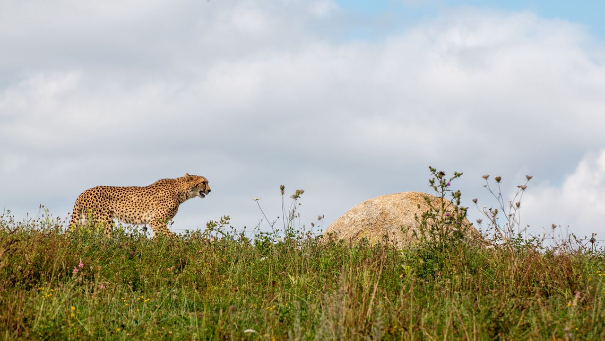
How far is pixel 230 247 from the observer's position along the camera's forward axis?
16609 millimetres

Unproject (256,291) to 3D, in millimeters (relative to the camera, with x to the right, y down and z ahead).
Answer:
(-529, 1381, 12430)

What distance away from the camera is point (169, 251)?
15992 millimetres

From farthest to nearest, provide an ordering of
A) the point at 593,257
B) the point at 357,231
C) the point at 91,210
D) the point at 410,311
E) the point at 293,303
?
the point at 91,210
the point at 357,231
the point at 593,257
the point at 293,303
the point at 410,311

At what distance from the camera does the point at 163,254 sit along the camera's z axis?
1606cm

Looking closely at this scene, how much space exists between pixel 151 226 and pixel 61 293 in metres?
15.3

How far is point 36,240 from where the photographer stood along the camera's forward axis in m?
14.6

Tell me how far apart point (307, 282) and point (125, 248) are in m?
4.04

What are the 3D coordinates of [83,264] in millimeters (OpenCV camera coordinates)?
(-2799, 1195, 13867)

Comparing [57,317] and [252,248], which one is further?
[252,248]

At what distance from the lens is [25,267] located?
12.7 metres

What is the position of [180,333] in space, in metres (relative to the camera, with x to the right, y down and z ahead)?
(-1.03, 1.38, 9.16)

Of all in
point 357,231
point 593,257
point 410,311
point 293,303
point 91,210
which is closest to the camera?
point 410,311

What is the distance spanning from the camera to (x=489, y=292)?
12086 mm

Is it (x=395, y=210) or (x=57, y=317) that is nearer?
(x=57, y=317)

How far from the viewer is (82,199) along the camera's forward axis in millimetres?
26734

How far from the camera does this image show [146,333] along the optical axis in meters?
8.80

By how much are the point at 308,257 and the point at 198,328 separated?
4833 millimetres

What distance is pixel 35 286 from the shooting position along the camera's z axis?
12.2 meters

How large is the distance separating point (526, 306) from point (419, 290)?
123 inches

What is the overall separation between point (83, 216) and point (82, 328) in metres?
17.9

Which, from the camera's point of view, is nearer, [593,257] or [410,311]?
[410,311]

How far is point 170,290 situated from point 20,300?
3.19 metres
